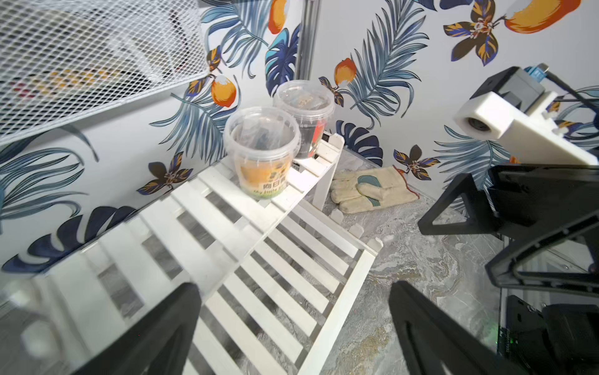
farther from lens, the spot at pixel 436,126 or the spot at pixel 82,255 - the spot at pixel 436,126
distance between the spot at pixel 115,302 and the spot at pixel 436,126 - 71.3 centimeters
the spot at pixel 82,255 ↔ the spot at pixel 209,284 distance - 10.5 centimeters
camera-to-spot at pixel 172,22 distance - 29.5 centimeters
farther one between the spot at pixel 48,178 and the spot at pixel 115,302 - the spot at pixel 48,178
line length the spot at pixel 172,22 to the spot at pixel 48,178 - 32.7 centimeters
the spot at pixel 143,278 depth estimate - 15.8 centimeters
